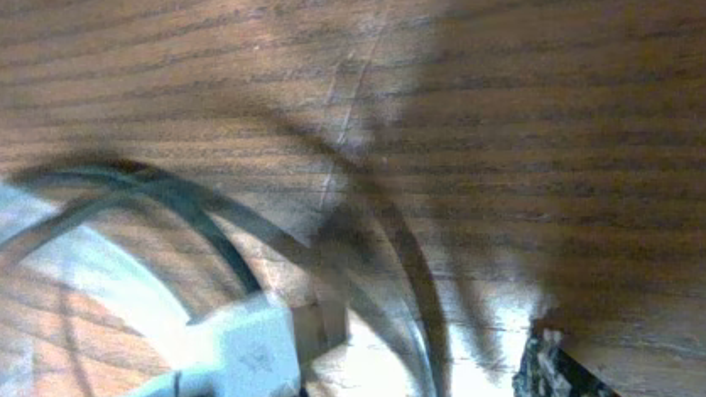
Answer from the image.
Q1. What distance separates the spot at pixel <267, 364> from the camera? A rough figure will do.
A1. 10 cm

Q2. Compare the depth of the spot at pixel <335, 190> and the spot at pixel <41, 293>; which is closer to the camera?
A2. The spot at pixel <335, 190>

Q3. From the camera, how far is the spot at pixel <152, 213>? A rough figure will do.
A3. 12 cm

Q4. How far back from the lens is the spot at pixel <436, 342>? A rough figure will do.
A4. 10 cm

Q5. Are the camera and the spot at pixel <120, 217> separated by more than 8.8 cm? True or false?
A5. True

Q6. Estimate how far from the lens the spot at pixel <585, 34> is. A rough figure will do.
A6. 8 cm

